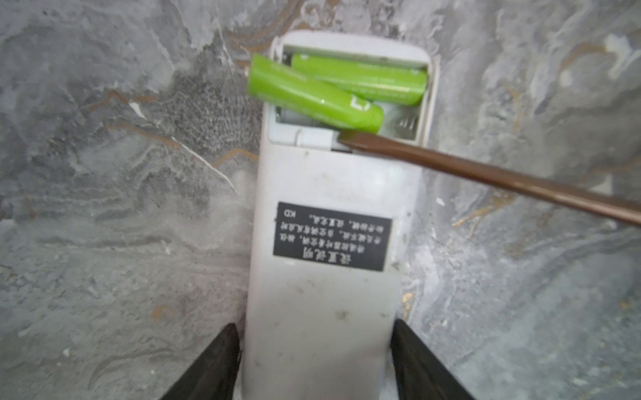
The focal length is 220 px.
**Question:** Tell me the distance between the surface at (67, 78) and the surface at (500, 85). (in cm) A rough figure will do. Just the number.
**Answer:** 17

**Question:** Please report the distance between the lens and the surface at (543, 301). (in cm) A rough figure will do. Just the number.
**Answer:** 9

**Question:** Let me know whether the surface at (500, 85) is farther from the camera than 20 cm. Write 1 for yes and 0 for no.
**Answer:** 0

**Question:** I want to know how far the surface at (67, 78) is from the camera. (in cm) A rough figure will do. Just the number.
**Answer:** 9

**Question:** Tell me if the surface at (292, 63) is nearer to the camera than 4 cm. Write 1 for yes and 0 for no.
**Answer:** 0

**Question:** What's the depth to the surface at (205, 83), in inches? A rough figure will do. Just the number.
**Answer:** 3

